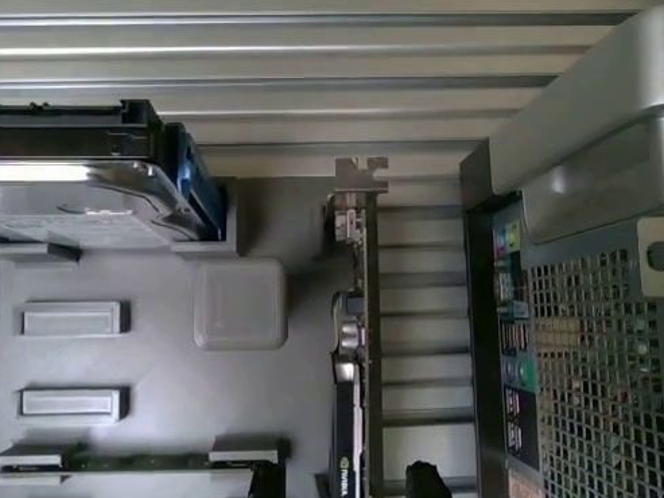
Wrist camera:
Camera distance of the thin memory stick near (131, 459)? Answer in a sentence.
=> I'd estimate 0.273 m.
Camera distance of the silver hard drive near (37, 183)? Answer in a sentence.
=> I'd estimate 0.157 m.
Camera distance of pixel (313, 286)? Answer in a sentence.
=> I'd estimate 0.304 m.
Camera distance of the bracket near (358, 179)? Answer in a sentence.
=> I'd estimate 0.190 m.
Camera distance of the gpu near (352, 396)? Answer in a sentence.
=> I'd estimate 0.222 m.
